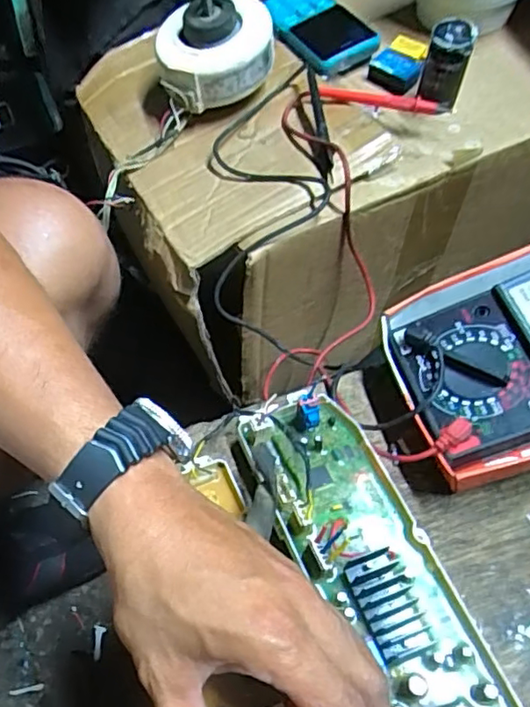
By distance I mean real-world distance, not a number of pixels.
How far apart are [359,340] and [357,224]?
0.547 feet

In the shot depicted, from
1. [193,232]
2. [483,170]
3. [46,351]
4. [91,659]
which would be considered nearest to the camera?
[46,351]

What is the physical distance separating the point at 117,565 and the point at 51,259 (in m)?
0.201

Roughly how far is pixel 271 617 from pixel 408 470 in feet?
0.599

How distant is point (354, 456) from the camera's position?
37.2 centimetres

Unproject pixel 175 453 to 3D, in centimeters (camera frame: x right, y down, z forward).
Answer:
(-4.5, 5.1, 28.1)

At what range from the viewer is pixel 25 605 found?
60.5 cm

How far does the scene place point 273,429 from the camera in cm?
36.1

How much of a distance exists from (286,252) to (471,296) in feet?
0.412

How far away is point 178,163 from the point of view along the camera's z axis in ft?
1.587

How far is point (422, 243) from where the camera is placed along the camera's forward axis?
1.701ft

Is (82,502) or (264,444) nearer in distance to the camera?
(82,502)

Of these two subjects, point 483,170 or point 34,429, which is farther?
point 483,170

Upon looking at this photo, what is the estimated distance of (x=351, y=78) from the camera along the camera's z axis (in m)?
0.526

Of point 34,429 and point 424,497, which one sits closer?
point 34,429

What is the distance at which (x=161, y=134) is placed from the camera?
491mm

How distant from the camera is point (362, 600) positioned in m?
0.309

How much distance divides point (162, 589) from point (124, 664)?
17.02 inches

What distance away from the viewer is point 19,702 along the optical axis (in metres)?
0.550

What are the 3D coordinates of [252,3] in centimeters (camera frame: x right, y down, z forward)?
(-1.4, -26.0, 49.9)

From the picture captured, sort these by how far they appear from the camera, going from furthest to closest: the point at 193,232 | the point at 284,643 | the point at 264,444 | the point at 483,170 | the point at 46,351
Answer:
the point at 483,170, the point at 193,232, the point at 264,444, the point at 46,351, the point at 284,643

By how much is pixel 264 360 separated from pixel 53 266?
216 mm

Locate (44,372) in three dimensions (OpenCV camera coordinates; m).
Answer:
(-0.104, 0.010, 0.265)
